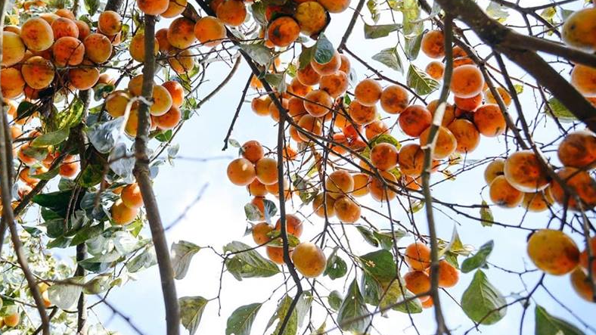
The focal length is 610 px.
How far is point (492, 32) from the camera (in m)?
0.677
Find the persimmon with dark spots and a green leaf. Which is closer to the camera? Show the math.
Persimmon with dark spots: pixel (553, 252), depth ≈ 67.8 cm
Green leaf: pixel (279, 325), depth ≈ 102.8 cm
Depths: 67.8 < 102.8
Closer to the camera: persimmon with dark spots
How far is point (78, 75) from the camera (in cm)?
100.6
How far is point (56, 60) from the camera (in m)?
0.978
